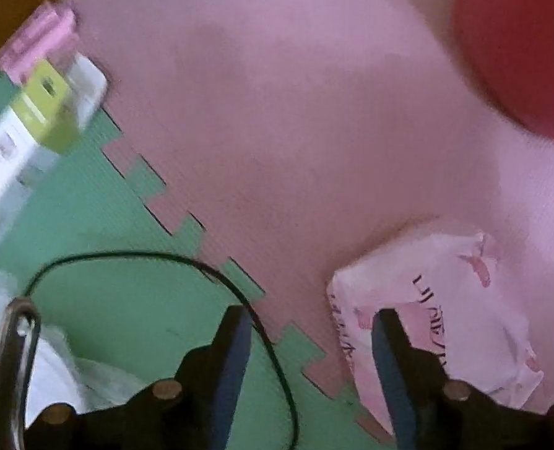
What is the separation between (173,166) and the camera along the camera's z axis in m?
0.259

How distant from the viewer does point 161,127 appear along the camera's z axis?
10.32 inches

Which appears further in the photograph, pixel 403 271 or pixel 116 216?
pixel 116 216

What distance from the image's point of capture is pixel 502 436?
62mm

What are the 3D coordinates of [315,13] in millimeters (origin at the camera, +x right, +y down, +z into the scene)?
(28, -169, 268)

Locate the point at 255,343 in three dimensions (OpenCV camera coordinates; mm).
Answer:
(-15, 79, 246)

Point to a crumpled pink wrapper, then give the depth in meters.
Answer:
(439,309), 0.184 meters

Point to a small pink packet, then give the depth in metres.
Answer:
[36,40], 0.252 metres

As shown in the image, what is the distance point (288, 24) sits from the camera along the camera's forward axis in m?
0.268

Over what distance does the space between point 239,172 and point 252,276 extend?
7.1 cm

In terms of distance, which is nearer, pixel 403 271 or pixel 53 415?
pixel 53 415

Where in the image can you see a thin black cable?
(176,259)

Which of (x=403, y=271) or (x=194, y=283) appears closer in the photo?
(x=403, y=271)

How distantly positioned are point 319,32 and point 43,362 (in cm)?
31.5

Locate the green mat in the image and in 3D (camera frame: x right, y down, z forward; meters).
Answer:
(125, 304), at (-0.108, 0.056, 0.251)

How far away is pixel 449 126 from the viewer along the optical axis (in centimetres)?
25.6

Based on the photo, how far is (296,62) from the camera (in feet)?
0.866

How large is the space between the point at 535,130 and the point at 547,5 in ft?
0.410

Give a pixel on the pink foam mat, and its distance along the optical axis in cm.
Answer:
(274, 46), 26.6 cm

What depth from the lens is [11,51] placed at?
0.242m

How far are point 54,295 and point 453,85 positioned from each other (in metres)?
0.348

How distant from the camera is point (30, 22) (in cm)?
24.2
